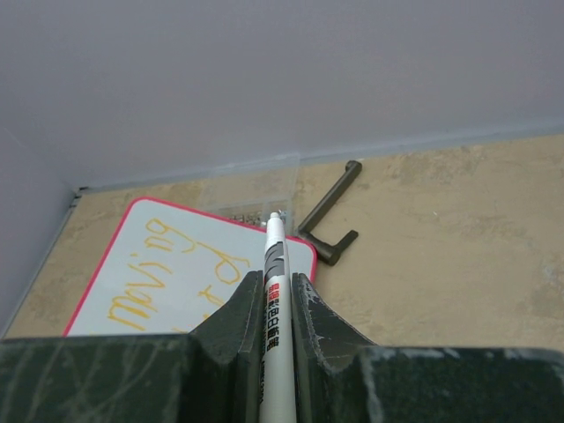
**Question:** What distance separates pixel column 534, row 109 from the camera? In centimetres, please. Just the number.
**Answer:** 64.2

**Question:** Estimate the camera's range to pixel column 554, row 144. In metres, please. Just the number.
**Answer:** 0.622

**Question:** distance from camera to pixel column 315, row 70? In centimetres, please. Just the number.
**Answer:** 64.1

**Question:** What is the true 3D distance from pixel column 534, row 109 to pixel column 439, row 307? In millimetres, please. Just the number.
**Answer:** 388

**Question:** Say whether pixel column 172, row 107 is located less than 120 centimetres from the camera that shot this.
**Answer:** Yep.

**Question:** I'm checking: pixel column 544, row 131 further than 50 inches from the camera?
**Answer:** Nope.

